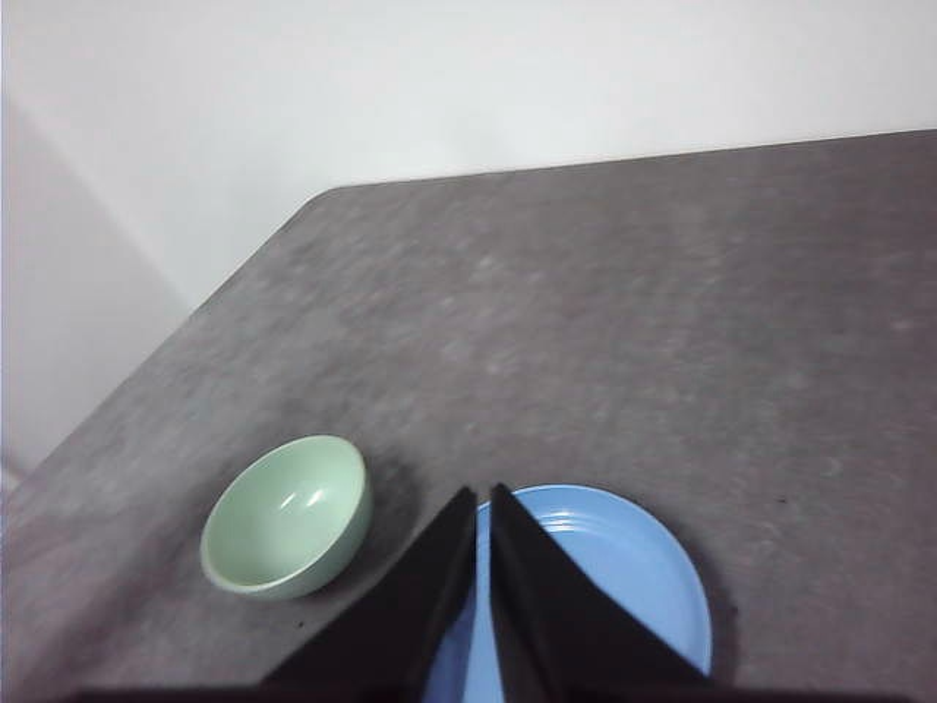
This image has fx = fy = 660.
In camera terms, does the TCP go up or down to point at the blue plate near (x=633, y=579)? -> Down.
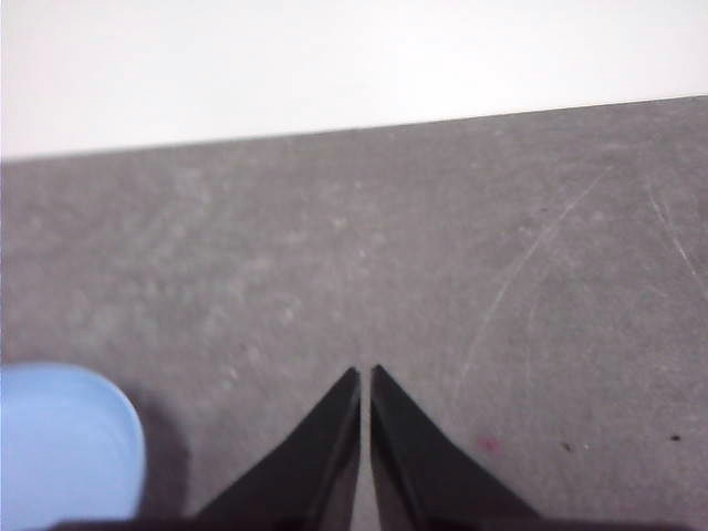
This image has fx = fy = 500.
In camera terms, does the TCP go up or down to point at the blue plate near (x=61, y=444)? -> Down.
